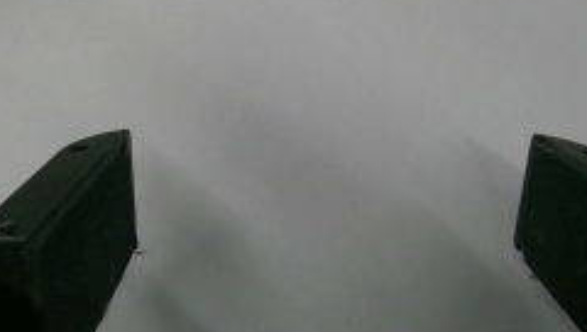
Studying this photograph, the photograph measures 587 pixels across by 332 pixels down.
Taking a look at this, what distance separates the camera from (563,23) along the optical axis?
14.1 centimetres

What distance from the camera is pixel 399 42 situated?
0.451 feet

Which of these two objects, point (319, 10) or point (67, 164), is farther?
point (319, 10)

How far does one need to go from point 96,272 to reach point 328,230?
5.3 centimetres

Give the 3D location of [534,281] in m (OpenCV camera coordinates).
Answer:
(0.049, 0.024, 0.113)

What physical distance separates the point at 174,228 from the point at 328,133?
4.1 centimetres

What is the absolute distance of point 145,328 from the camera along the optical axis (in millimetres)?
107

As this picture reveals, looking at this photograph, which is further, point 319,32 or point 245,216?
point 319,32

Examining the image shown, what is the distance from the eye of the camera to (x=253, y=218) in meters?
0.12

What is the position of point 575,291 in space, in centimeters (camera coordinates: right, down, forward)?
(4.1, 1.8, 8.1)

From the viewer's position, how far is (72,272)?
0.228 feet

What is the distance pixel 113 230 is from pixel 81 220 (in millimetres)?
11

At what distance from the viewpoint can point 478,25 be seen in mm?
140

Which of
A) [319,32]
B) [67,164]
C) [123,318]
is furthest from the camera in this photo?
[319,32]

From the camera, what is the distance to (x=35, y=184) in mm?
72

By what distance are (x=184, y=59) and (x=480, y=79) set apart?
0.246ft

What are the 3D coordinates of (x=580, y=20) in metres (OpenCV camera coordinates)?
(0.077, -0.039, 0.142)

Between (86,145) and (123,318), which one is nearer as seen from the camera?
(86,145)

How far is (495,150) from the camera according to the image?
0.411ft

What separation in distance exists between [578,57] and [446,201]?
0.183ft

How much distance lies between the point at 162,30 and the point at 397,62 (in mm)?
62

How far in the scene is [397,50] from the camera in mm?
137

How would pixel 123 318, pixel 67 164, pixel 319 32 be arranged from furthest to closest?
pixel 319 32 → pixel 123 318 → pixel 67 164
